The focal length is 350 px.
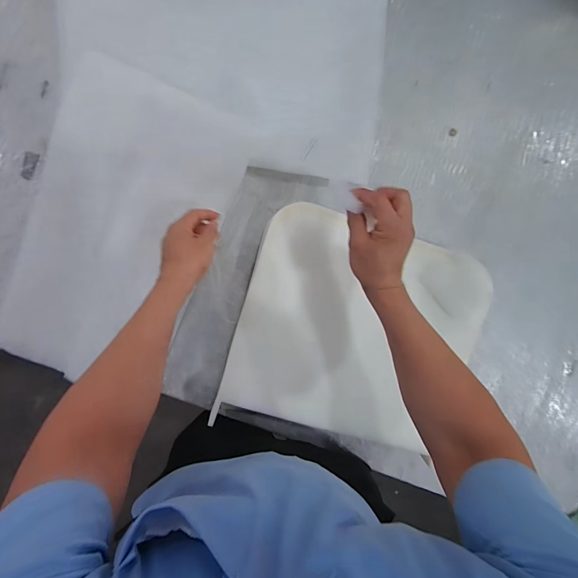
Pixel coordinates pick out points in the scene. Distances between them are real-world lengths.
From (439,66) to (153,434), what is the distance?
136.9 cm

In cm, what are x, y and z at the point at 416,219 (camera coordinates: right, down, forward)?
(25.9, -14.0, 70.7)

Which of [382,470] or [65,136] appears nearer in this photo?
[65,136]

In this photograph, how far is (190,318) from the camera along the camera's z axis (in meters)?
0.691

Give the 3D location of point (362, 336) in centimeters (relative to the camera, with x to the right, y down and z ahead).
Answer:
(14.5, 9.4, 69.0)

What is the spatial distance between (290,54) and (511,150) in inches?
19.12

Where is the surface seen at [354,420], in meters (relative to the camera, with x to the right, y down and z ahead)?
(0.131, 0.263, 0.695)

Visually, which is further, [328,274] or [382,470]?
[382,470]

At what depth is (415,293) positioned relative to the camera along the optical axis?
66.2 centimetres

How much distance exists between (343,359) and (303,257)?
22.2cm

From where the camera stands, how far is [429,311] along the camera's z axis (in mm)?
670

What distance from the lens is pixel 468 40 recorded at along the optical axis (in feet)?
2.233

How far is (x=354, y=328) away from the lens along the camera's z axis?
2.260 ft

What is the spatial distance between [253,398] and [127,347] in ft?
0.979

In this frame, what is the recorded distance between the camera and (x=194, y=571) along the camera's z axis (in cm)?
22.8

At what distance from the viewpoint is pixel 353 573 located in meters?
0.242

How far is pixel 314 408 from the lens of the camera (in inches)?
26.64

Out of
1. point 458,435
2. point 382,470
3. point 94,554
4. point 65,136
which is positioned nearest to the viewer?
point 94,554

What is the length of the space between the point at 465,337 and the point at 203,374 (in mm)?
540

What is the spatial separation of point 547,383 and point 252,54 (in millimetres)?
908

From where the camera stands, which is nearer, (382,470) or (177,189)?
(177,189)

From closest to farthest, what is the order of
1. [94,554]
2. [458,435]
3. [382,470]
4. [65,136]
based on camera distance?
[94,554], [458,435], [65,136], [382,470]

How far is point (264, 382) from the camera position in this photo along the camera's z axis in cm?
64.1
